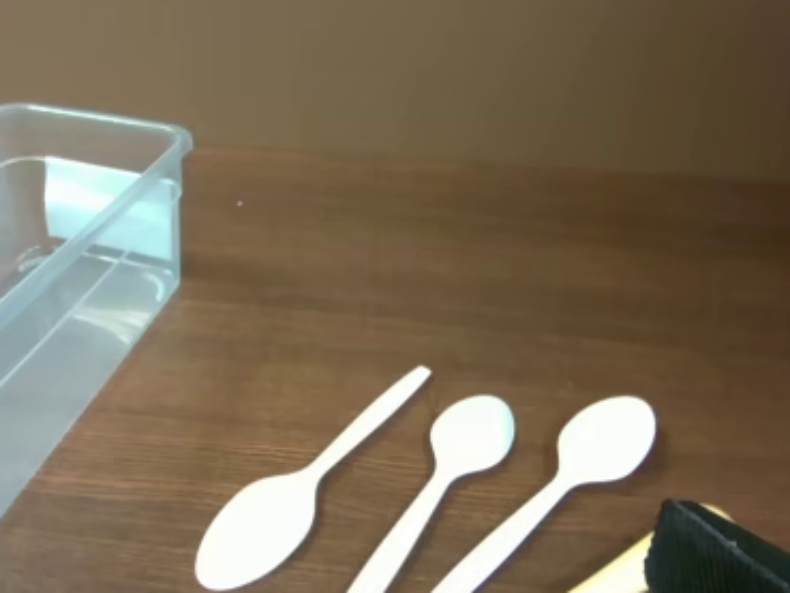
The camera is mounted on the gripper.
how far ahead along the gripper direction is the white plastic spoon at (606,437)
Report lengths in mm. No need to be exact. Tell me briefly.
Approx. 204 mm.
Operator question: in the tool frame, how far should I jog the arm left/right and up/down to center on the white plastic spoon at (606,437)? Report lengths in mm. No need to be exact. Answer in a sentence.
You'd move 142 mm to the right and 142 mm down.
